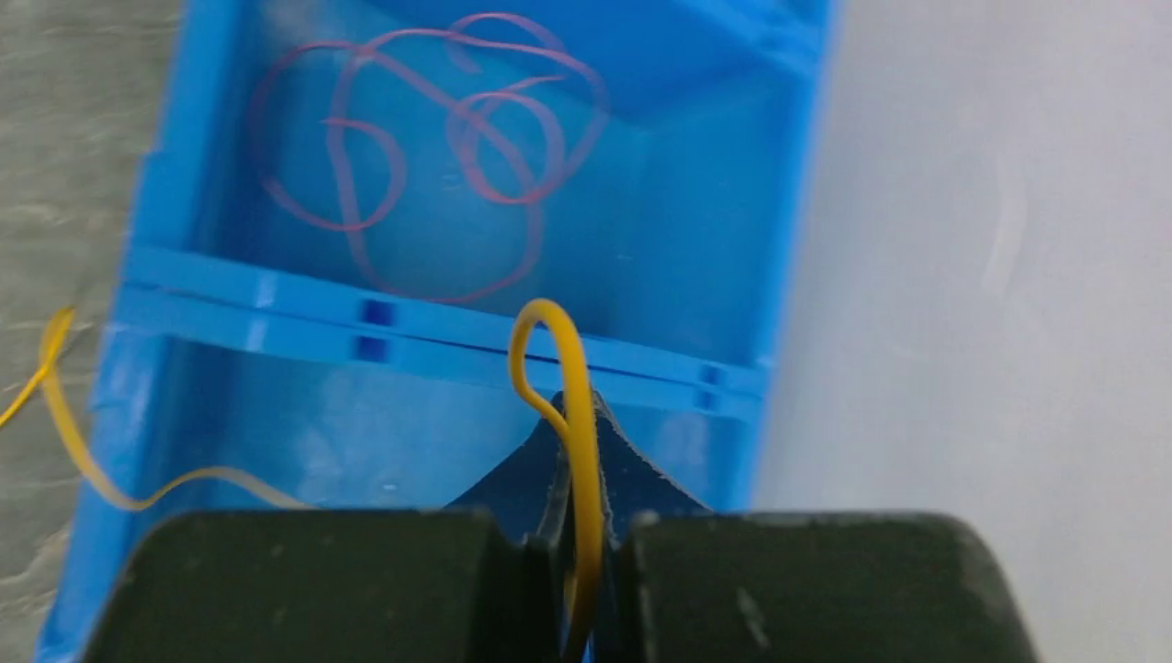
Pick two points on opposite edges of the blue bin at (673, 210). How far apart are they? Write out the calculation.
True span ~ 23.9 cm
Edge pixels: (170, 98), (796, 200)
Apparent span = sqrt((796 - 170)**2 + (200 - 98)**2) = 634 px
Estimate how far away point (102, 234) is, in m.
0.22
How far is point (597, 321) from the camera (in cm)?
34.1
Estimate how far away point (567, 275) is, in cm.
32.9
